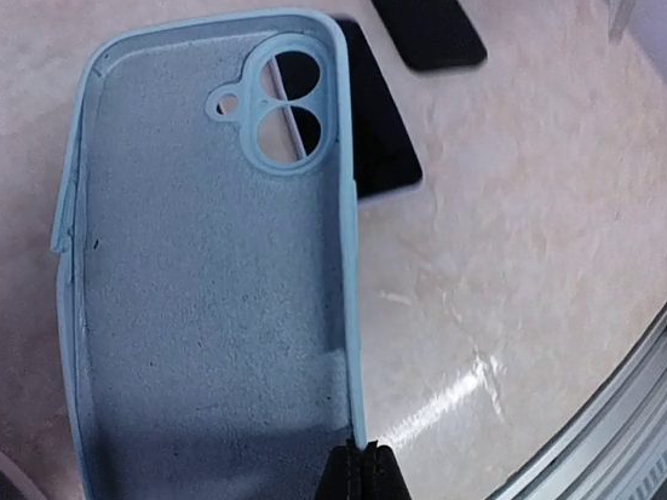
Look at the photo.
Find the depth of the spot at (355, 476).
1. 24 centimetres
2. 14 centimetres
3. 8 centimetres
4. 5 centimetres
Answer: 3. 8 centimetres
The spot at (306, 365) vs the spot at (3, 237): is the first one nearer the camera?
1. Yes
2. No
Answer: 1. Yes
Which is the more faraway one, the spot at (409, 87) or the spot at (264, 196)?
1. the spot at (409, 87)
2. the spot at (264, 196)
Answer: 1. the spot at (409, 87)
Let me know the depth of the spot at (28, 380).
1. 20 centimetres
2. 12 centimetres
Answer: 1. 20 centimetres
